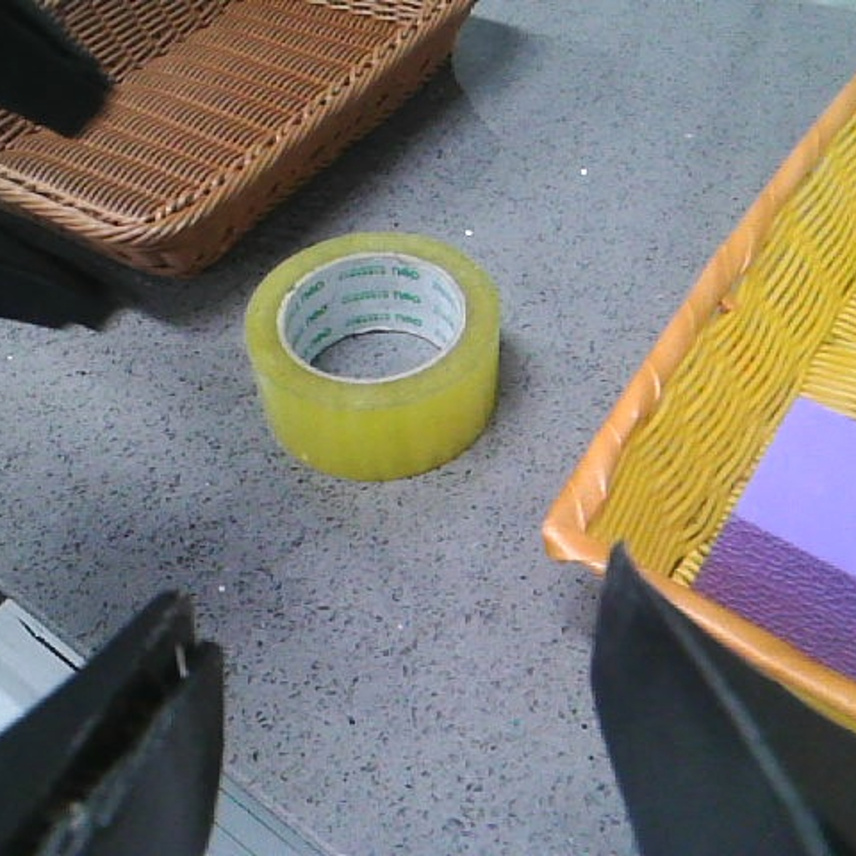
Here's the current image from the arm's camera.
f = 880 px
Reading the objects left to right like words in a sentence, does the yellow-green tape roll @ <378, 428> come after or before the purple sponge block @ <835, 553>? before
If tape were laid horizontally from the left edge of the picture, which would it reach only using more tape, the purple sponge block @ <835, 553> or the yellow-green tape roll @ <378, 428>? the purple sponge block
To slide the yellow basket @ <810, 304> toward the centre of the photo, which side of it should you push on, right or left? right
